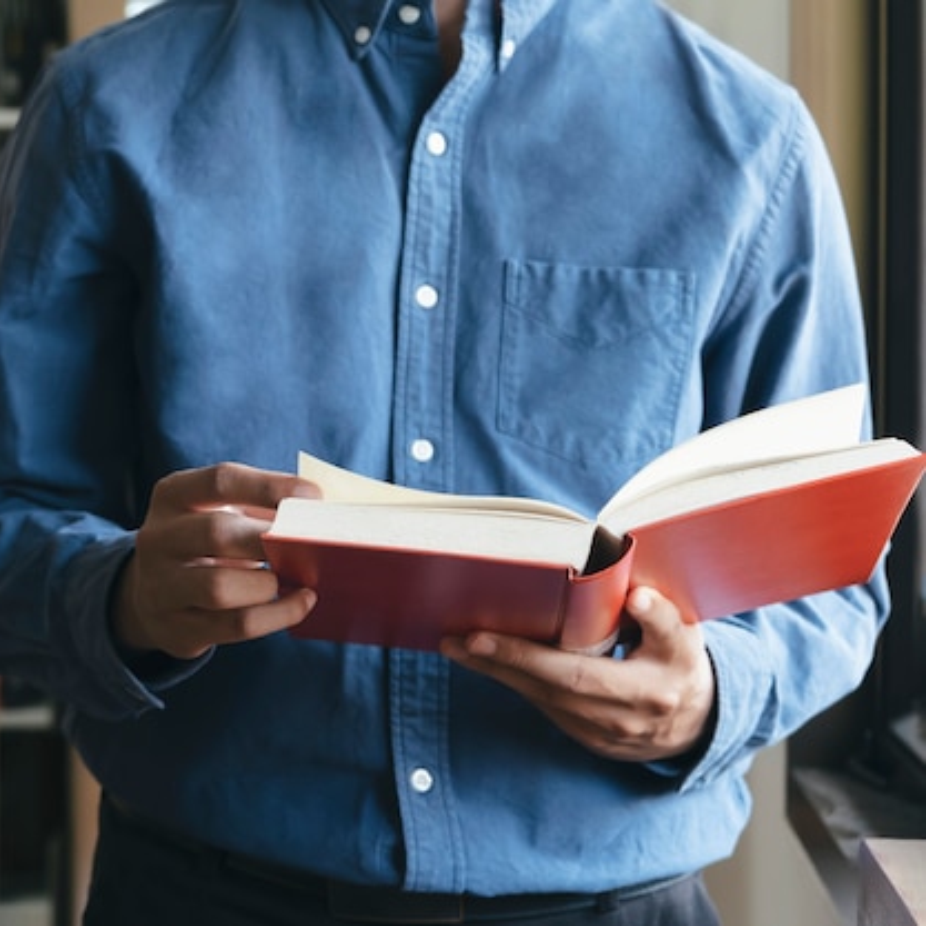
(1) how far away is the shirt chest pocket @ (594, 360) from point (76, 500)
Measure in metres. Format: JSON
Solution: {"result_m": 0.339}
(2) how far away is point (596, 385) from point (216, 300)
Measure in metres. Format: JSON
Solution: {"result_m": 0.234}
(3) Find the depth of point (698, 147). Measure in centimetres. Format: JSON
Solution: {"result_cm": 149.1}
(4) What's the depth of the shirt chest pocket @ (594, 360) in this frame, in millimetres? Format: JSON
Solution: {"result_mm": 1461}
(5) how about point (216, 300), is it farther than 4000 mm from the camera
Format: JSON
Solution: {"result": false}
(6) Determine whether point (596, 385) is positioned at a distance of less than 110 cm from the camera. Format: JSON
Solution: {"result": false}
